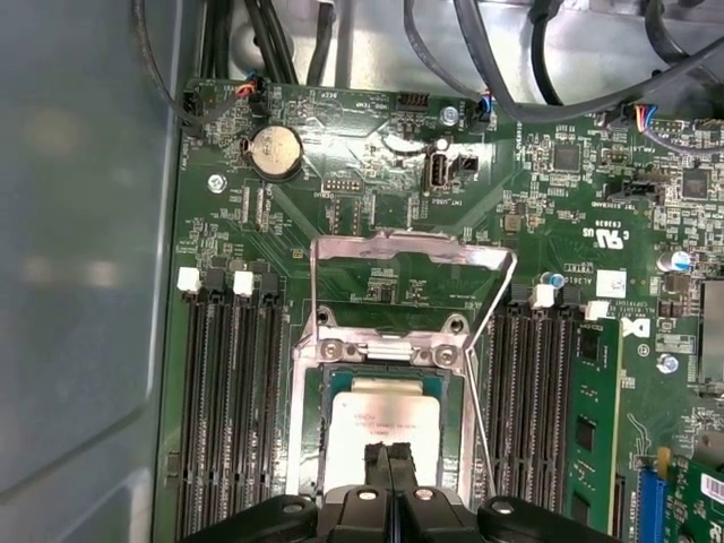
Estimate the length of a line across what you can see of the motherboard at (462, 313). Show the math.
Physical size ~ 22.7 cm
Edge pixels: (169, 313), (714, 313)
Size in pixels = 714 - 169 = 545 px
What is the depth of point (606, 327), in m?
0.164
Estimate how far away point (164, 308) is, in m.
0.180
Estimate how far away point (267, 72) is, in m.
0.201
